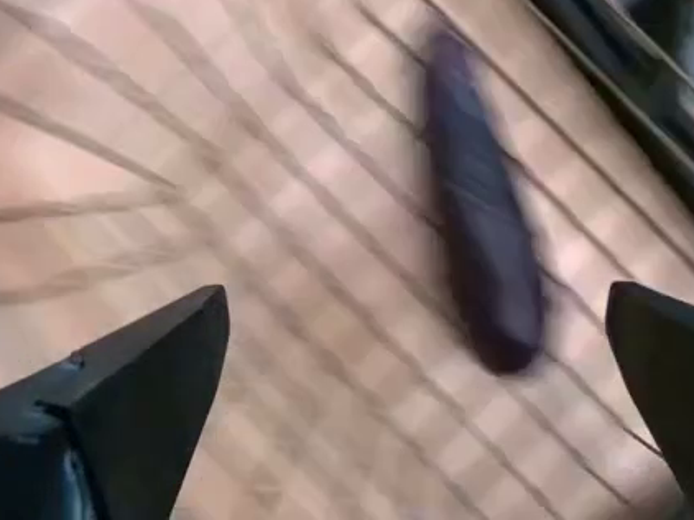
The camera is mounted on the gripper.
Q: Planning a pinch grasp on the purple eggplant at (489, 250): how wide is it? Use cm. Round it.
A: I'd say 3 cm.
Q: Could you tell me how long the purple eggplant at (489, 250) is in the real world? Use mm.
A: Around 154 mm, longest side.
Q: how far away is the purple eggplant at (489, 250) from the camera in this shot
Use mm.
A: About 213 mm from the camera.
